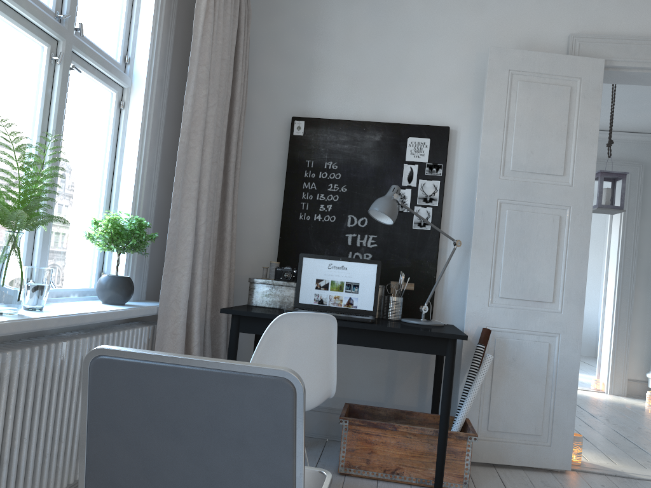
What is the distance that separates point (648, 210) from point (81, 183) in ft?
19.1

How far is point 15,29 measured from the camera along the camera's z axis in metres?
1.95

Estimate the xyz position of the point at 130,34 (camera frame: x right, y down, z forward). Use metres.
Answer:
(-0.92, -1.04, 2.66)

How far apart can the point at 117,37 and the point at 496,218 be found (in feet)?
7.07

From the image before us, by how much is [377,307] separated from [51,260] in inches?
65.7

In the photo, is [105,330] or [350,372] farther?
[350,372]

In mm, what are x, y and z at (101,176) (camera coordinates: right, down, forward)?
(-1028, -358, 2585)

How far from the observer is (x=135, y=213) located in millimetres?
2668

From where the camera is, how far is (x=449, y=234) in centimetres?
334

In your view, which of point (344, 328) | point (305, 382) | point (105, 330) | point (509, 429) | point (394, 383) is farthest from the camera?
point (394, 383)

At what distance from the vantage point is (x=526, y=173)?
3179 millimetres

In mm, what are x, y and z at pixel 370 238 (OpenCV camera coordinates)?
(269, -93, 3338)

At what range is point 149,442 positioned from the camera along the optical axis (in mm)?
1062

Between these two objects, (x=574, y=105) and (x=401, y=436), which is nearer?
(x=401, y=436)

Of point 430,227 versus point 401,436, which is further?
point 430,227

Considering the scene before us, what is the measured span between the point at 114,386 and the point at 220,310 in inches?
64.6

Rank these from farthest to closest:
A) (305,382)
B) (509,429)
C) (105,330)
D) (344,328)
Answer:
(509,429), (344,328), (105,330), (305,382)

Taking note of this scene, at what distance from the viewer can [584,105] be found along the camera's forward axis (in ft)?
10.5

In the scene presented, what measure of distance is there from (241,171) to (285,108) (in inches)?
18.6

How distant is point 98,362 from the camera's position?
1.05 metres

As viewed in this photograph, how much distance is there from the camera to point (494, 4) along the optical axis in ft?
11.1

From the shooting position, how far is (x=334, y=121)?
340 centimetres

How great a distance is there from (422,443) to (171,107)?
6.99 ft
